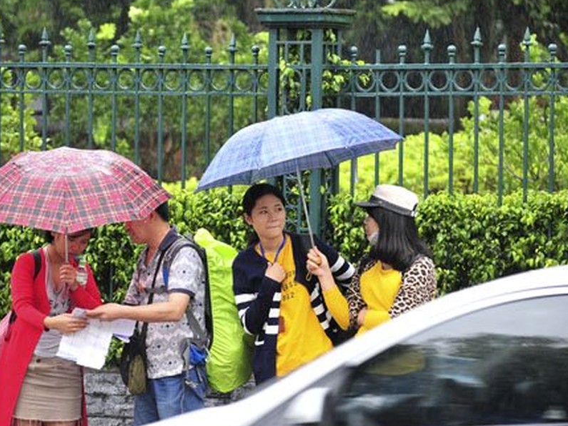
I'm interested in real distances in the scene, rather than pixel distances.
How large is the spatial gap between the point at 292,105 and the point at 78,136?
31.3 metres

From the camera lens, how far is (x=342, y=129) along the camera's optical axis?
14760 millimetres

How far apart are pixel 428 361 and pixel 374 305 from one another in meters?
4.88

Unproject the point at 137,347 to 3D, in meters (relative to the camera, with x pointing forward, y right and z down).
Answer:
(15.16, -0.69, 0.63)

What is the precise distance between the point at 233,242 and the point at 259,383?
3294mm

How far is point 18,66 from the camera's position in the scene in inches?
727

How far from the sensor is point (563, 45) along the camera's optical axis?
5561 centimetres

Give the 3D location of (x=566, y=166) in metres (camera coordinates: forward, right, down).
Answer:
(23.21, 2.03, -0.33)

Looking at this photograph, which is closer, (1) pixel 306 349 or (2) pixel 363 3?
(1) pixel 306 349

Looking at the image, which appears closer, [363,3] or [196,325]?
[196,325]

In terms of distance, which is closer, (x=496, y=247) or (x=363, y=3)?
(x=496, y=247)

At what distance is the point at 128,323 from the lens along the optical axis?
15027 mm

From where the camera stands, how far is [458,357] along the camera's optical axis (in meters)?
10.0

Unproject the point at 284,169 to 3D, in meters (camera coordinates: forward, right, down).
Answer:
(14.92, 0.00, -0.20)

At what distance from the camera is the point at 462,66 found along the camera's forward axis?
17.5 metres

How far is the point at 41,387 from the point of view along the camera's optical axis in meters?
15.3

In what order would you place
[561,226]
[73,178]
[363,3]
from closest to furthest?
1. [73,178]
2. [561,226]
3. [363,3]

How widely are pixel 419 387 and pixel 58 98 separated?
108 feet

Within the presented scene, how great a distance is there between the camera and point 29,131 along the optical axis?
22.6 meters

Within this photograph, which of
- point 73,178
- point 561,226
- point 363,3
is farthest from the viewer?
point 363,3

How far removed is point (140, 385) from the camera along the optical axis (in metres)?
15.1

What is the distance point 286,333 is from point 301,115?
1.02 m

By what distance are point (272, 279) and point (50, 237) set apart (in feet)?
6.39
